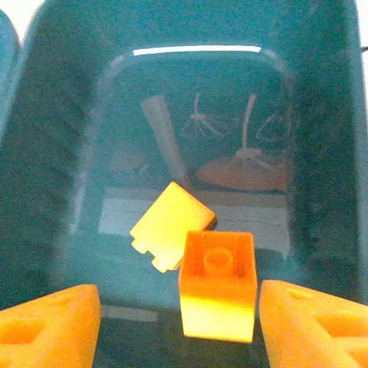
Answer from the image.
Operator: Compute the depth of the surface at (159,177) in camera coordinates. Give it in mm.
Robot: Approx. 194 millimetres.
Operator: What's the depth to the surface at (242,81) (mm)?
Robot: Approx. 202 millimetres.
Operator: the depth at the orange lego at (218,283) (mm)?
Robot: Approx. 120 millimetres.
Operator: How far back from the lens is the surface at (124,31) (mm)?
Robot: Approx. 209 millimetres.
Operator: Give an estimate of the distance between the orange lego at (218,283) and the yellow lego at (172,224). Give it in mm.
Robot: Approx. 54 millimetres.
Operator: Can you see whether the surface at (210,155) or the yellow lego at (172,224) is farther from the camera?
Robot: The surface at (210,155).
